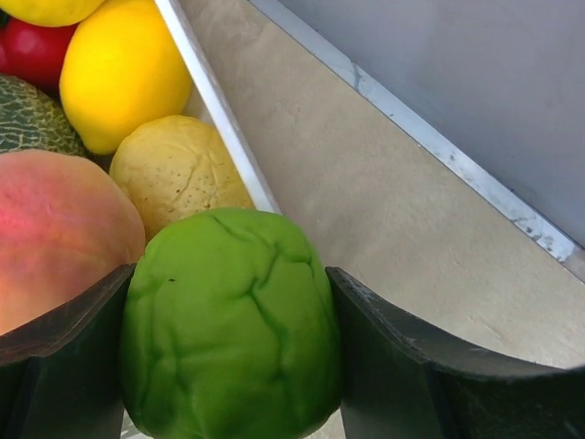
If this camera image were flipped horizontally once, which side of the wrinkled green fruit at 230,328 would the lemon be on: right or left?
Right.

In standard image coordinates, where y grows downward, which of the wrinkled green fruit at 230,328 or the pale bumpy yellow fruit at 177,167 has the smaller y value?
The pale bumpy yellow fruit.

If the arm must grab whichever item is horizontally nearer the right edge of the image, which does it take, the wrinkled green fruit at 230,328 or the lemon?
The wrinkled green fruit.

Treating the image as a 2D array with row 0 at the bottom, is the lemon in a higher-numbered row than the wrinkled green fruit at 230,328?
Yes.

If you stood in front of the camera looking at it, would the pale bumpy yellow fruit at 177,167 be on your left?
No.

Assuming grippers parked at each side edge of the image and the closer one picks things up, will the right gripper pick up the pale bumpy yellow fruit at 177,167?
No.

